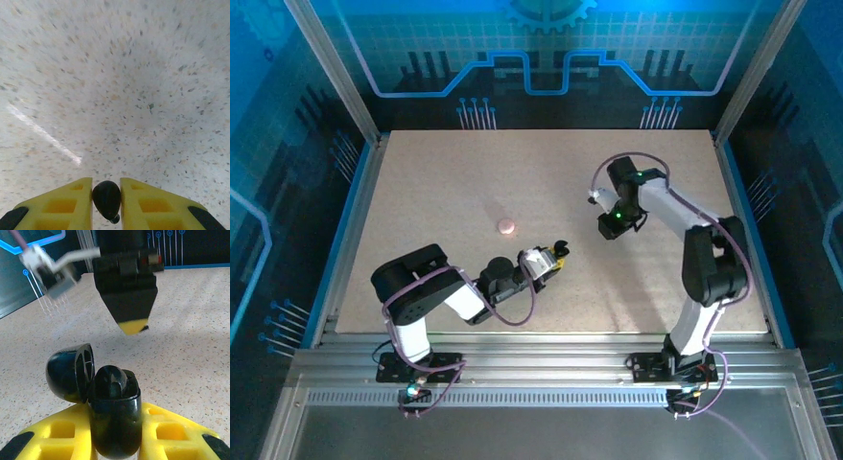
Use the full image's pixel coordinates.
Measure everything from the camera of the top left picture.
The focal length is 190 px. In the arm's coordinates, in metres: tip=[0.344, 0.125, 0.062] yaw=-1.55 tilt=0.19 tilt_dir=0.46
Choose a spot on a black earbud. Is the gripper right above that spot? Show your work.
Black earbud: at (106, 198)
Going straight down, the gripper lands at: (106, 186)
Error right in the picture ≈ 0.000 m
Error up in the picture ≈ 0.000 m
Picture right, in the arm's axes = (cos(yaw), sin(yaw)) = (cos(-1.55), sin(-1.55)) = (0.021, -1.000)
Picture up, in the arm's axes = (-sin(yaw), cos(yaw)) = (1.000, 0.021)
Move = error right × picture right + error up × picture up = 0.000 × (0.021, -1.000) + 0.000 × (1.000, 0.021) = (0.000, 0.000) m
Goal = tip + move = (0.344, 0.125) + (0.000, 0.000) = (0.344, 0.125) m
Distance to move = √(0.000² + 0.000²) = 0.000 m
Lined up (within 0.02 m)? 0.000 < 0.02, so yes
